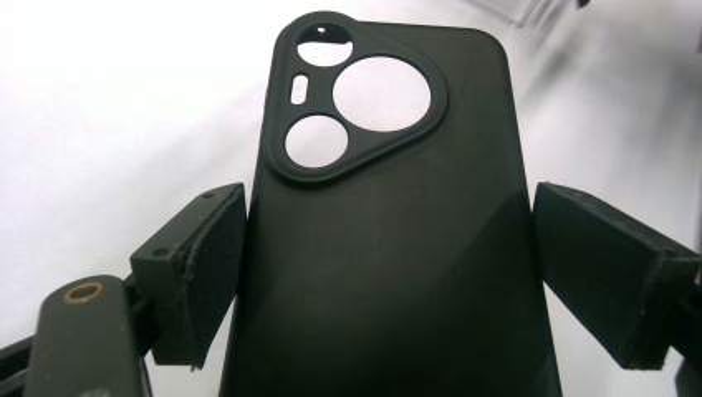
Prompt: Give the depth of point column 639, row 351 relative to the camera.
Options: 6 cm | 2 cm | 4 cm
Response: 6 cm

Prompt: Is point column 252, row 63 more than 50 cm from where the picture was taken?
Options: No | Yes
Response: No

Prompt: Which one is more distant from the lens: point column 495, row 71 or point column 121, row 45?
Options: point column 121, row 45 | point column 495, row 71
Response: point column 121, row 45

Prompt: How much distance lies between point column 252, row 63 and point column 313, row 76, point to point?
Options: 21 cm | 15 cm
Response: 15 cm

Prompt: 20 cm — is point column 466, row 62 closer than that to the camera?
Options: No | Yes
Response: Yes

Prompt: How far away does point column 340, row 119 sit from the point where this was shot?
Options: 9 cm | 5 cm
Response: 9 cm

Prompt: In this picture, how far from the camera is point column 313, row 76?
Options: 19 cm | 3 cm | 10 cm | 5 cm
Response: 10 cm

